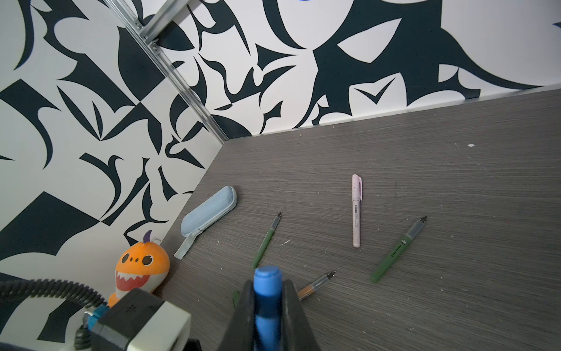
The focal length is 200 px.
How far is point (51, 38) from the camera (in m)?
0.469
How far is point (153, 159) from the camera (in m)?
0.658
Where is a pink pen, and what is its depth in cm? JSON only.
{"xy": [357, 180], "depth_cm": 38.6}
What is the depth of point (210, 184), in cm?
68.1
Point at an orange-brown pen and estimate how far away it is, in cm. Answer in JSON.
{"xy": [322, 280], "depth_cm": 31.4}
